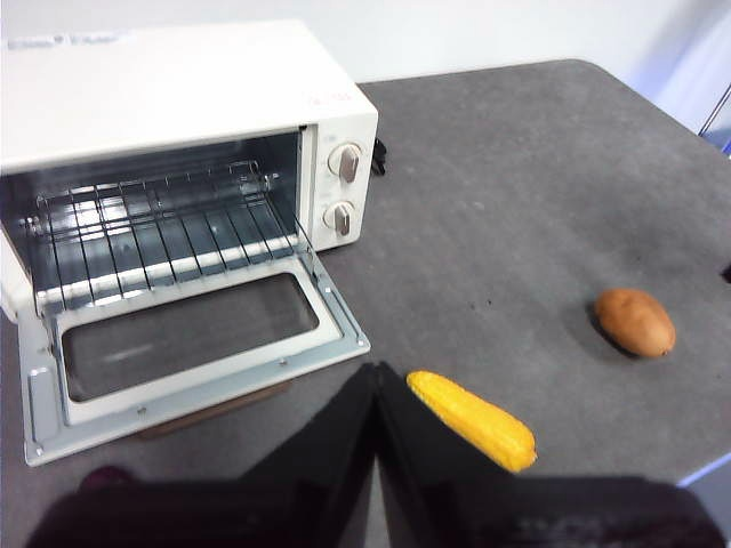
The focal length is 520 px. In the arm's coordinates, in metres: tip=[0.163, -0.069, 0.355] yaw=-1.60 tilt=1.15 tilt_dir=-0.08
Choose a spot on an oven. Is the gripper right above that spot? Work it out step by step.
Oven: pixel (171, 81)
Going straight down, the gripper lands: below the image
Offset right in the image ≈ -0.170 m
Offset up in the image ≈ 0.391 m
Image right, in the arm's axes = (cos(yaw), sin(yaw)) = (cos(-1.60), sin(-1.60)) = (-0.029, -1.000)
Image up, in the arm's axes = (-sin(yaw), cos(yaw)) = (1.000, -0.029)
Move = offset right × image right + offset up × image up = -0.170 × (-0.029, -1.000) + 0.391 × (1.000, -0.029) = (0.396, 0.159) m
Goal = tip + move = (0.163, -0.069) + (0.396, 0.159) = (0.559, 0.090) m
Length of the move = √(0.396² + 0.159²) = 0.427 m
Lined up (within 0.02 m)? 0.427 ≥ 0.02, so no
